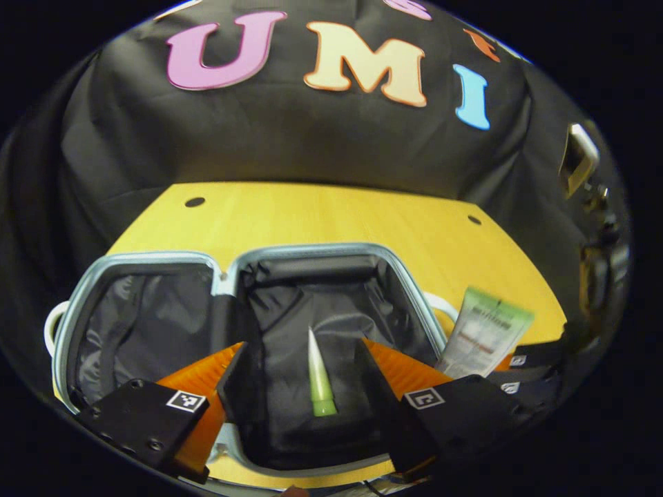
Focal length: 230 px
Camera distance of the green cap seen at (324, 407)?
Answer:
Looks like 0.174m.
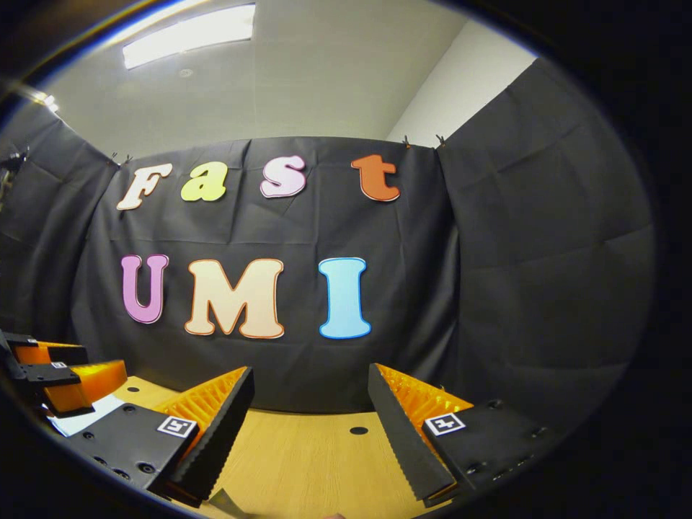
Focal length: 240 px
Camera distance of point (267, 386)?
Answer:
Looks like 0.639m.
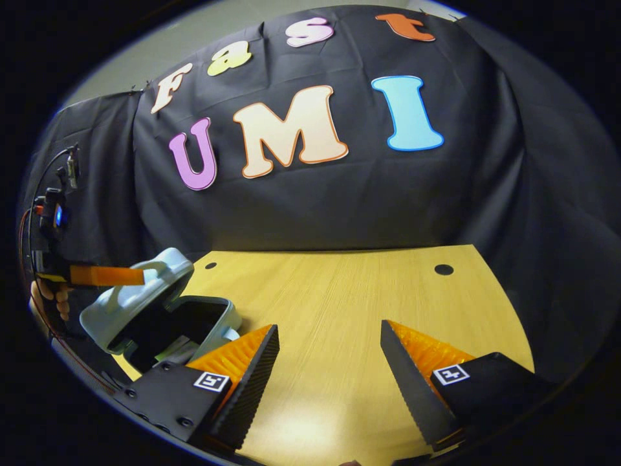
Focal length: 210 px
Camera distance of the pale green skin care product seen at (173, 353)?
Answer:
Looks like 0.343m.
